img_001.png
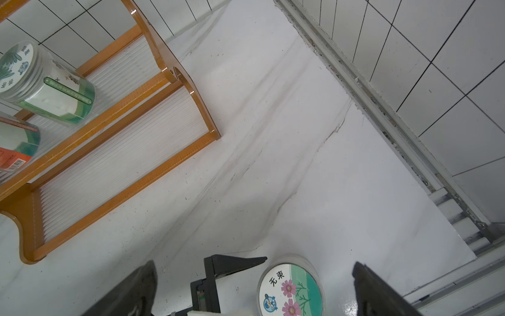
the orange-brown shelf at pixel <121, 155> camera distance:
49.4 cm
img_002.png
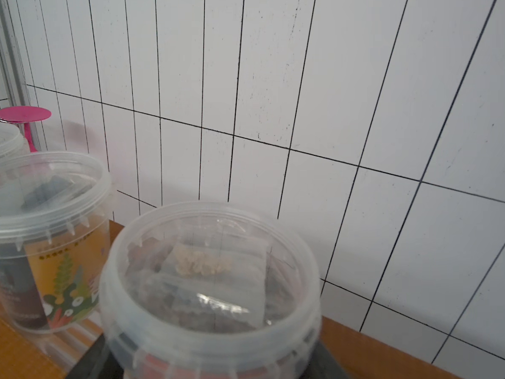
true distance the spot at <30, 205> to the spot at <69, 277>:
3.5 cm
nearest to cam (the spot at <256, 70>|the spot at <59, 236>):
the spot at <59, 236>
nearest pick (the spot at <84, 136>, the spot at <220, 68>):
the spot at <220, 68>
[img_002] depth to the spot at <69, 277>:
12.0 cm
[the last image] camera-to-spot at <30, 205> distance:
11.4 cm
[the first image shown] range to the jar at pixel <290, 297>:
24.4 cm
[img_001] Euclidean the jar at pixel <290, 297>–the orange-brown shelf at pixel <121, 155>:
47.0 cm
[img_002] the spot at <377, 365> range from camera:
14.4 cm
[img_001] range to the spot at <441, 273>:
28.4 cm
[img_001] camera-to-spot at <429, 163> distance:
35.2 cm
